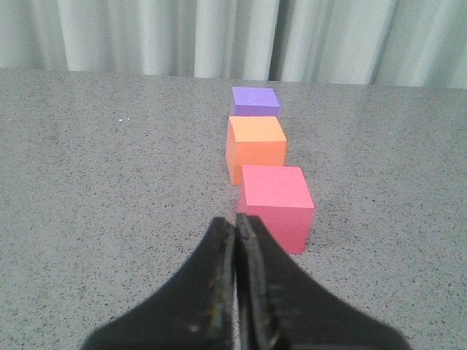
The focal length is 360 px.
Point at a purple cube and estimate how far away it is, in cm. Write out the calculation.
Position in the image: (250, 101)
Edges: (231, 101), (278, 102)
Span in the image = sqrt((278 - 231)^2 + (102 - 101)^2) = 47 px
Actual span ≈ 6.4 cm
Distance = focal length * actual span / span in the image = 360 * 6.4 / 47 = 49.0 cm
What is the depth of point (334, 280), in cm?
32.4
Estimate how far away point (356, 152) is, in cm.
50.9
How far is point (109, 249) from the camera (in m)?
0.332
